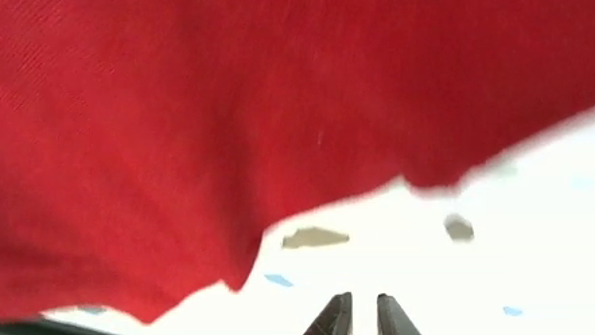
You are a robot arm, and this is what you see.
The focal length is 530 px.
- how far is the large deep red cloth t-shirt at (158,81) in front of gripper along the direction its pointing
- Around 15 millimeters forward.
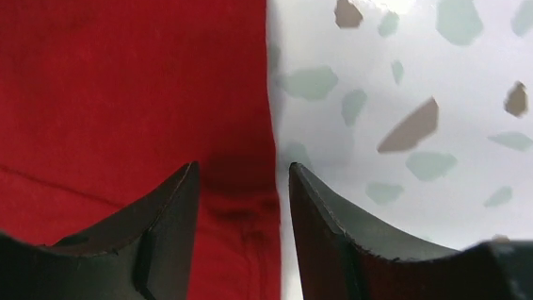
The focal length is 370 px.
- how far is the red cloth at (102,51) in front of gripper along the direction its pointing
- Around 32 millimeters forward.
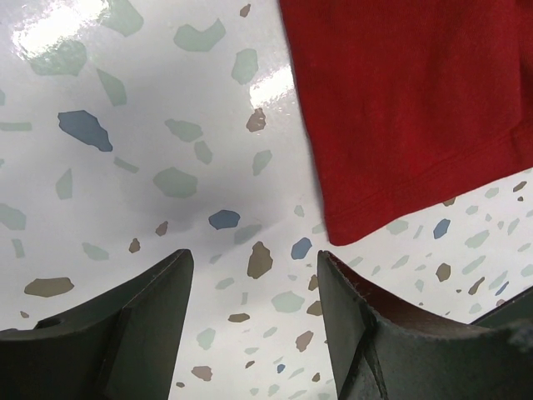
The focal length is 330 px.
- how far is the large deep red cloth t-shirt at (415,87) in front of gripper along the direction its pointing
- Around 60 millimeters forward.
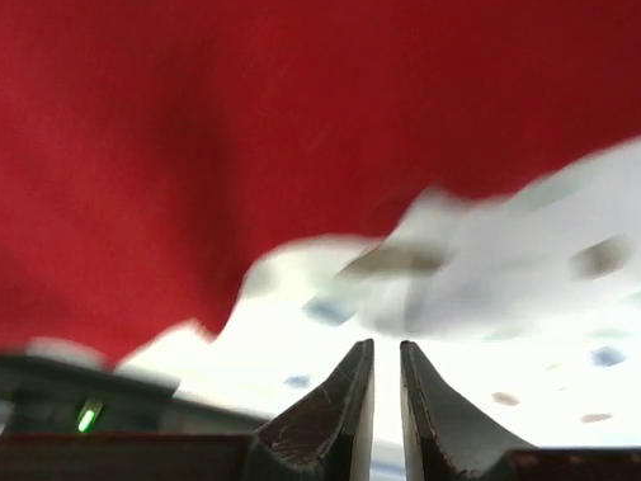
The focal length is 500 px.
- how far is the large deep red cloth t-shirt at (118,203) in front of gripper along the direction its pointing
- Around 10 millimeters forward.
